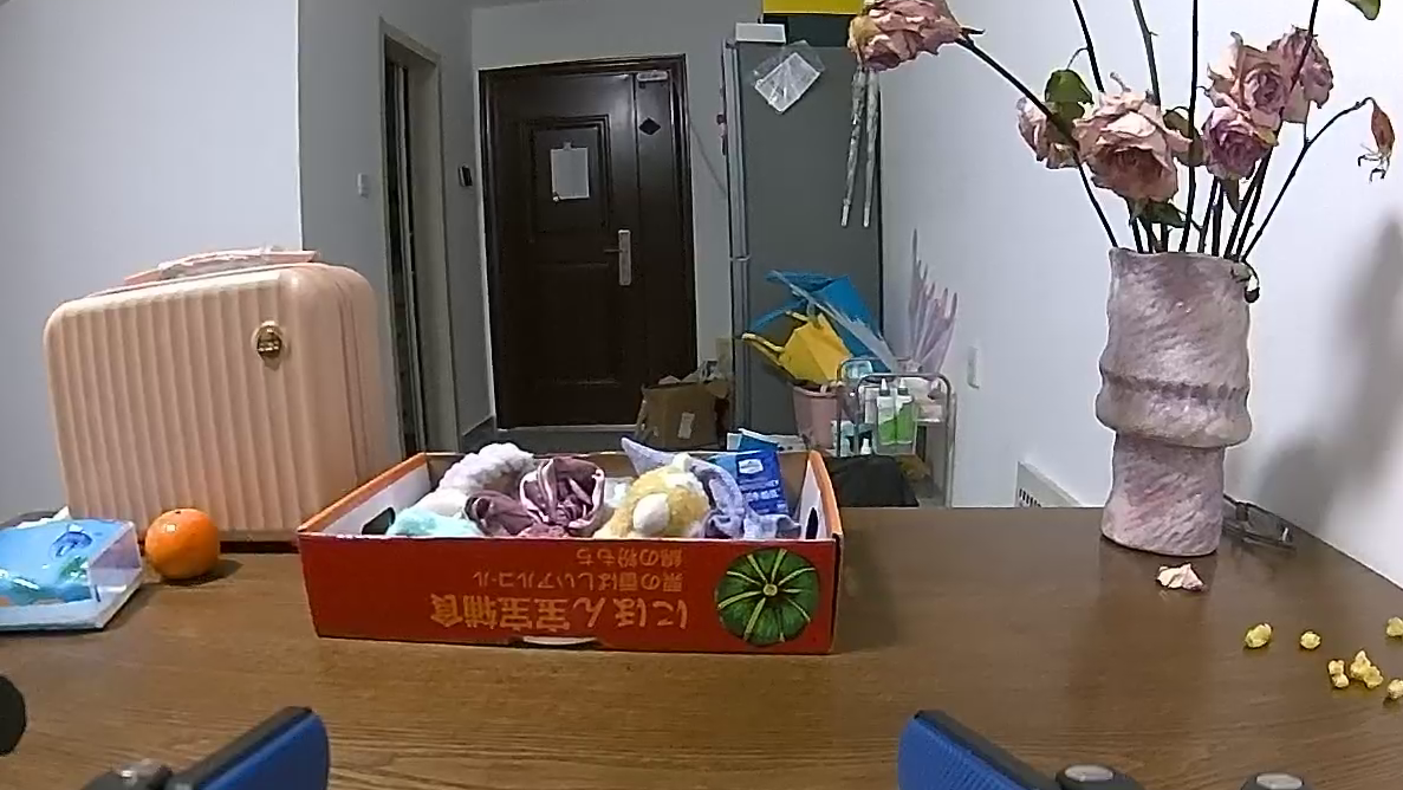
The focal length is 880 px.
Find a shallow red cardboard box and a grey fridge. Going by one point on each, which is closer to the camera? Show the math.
Shallow red cardboard box: at (637, 593), depth: about 49.3 cm
Grey fridge: at (781, 160), depth: about 294.1 cm
Depths: 49.3 < 294.1
Closer: shallow red cardboard box
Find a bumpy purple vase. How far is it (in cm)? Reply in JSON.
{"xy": [1176, 363], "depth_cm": 55.6}
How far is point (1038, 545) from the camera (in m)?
0.645
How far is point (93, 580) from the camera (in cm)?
54.2
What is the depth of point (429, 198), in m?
4.019
